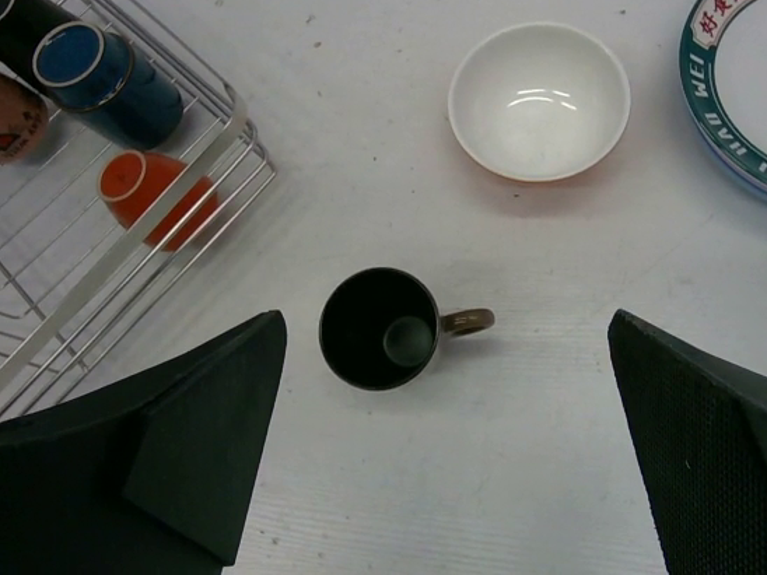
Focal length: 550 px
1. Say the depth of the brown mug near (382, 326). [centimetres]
36.9
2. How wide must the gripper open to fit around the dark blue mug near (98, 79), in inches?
2.3
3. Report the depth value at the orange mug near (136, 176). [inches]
13.7
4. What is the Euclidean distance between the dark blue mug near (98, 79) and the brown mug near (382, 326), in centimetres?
24.4
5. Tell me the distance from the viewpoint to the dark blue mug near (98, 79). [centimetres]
35.1
